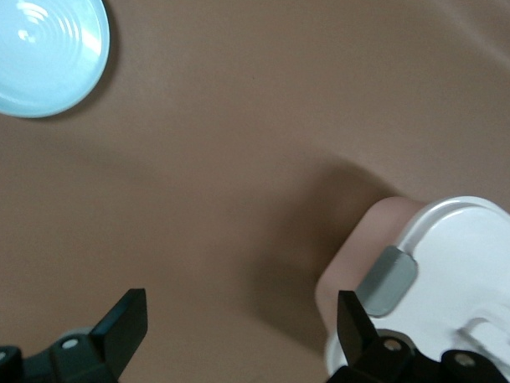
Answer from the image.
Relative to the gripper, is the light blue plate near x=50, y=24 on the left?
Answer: Yes.
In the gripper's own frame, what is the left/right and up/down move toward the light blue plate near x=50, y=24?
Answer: Move 22.7 cm left and 22.4 cm up.
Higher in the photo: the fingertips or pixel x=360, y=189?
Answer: In the photo, pixel x=360, y=189 appears higher than the fingertips.
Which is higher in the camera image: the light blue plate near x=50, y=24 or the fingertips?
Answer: In the camera image, the light blue plate near x=50, y=24 appears higher than the fingertips.
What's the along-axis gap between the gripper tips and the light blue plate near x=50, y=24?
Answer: 21.6 cm in the pointing direction.
